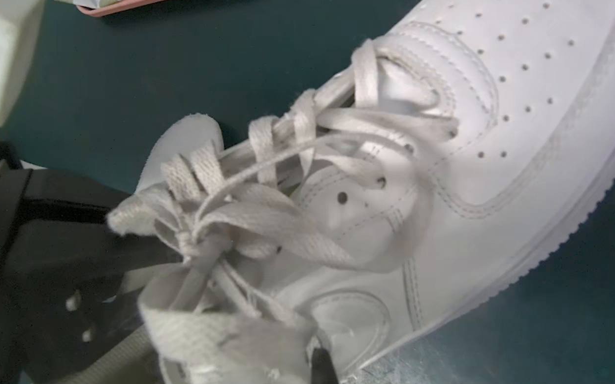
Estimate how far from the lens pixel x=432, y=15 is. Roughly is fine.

Roughly 14 cm from the viewpoint.

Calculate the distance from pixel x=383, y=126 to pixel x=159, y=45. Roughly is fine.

I'd say 25 cm.

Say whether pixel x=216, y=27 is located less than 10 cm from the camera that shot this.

no

